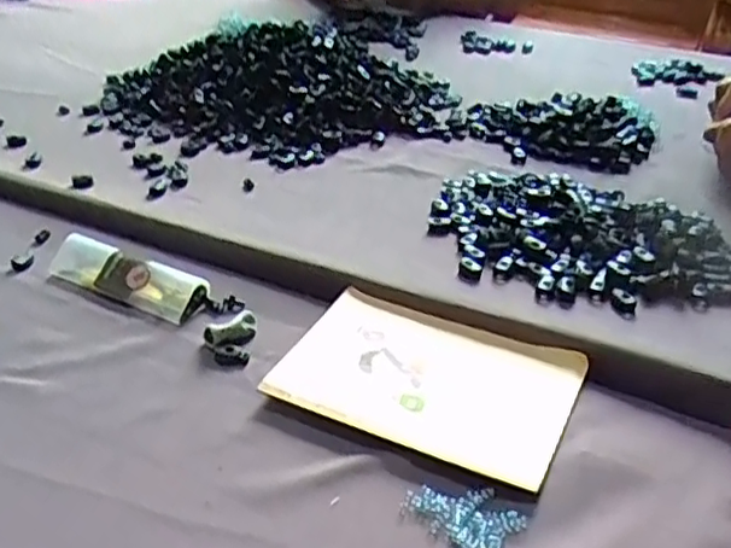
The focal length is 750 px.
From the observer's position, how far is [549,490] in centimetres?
47.2

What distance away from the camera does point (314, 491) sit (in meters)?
0.485

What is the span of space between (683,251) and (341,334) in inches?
12.23

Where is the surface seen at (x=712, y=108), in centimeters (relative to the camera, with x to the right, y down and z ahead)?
(40.0, -19.1, 85.9)

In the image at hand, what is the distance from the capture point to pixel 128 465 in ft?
1.624

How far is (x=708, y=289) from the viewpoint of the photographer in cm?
62.1

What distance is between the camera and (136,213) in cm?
76.1

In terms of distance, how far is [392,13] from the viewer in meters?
1.369

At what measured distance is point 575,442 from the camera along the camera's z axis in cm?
50.1

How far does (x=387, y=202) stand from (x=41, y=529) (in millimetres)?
457

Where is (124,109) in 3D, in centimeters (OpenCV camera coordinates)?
(-31.8, -21.8, 98.5)

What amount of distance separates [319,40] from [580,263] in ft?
1.717

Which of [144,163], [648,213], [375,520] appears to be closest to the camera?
[375,520]

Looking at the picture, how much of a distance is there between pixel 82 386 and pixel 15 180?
1.176 ft

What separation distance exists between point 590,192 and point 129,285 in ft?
1.491

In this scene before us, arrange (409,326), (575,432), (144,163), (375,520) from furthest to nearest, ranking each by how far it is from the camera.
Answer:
(144,163)
(409,326)
(575,432)
(375,520)

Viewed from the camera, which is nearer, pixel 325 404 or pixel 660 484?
pixel 660 484

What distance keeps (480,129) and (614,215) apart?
0.279 meters

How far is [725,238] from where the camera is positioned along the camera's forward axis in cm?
68.1

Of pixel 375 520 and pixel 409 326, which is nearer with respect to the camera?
pixel 375 520

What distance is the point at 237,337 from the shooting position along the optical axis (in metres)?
0.607

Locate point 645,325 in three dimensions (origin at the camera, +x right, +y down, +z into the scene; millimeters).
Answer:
(230, 42, 611)

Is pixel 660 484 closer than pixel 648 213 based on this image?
Yes
